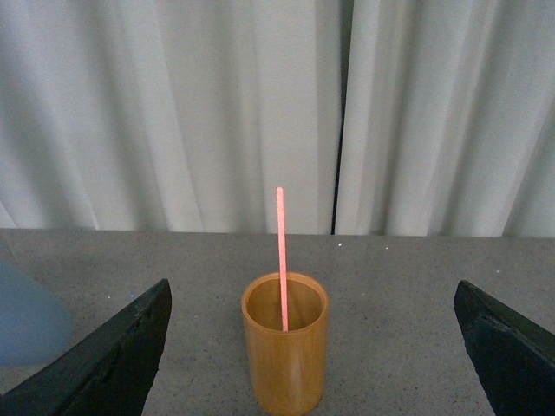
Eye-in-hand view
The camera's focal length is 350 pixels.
### Point to a chopstick, then give the depth in centimetres.
281,259, 34.8 cm

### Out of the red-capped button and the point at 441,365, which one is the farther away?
I don't see the red-capped button anywhere in the frame.

### Does this frame include the holder? (Y/N)
Y.

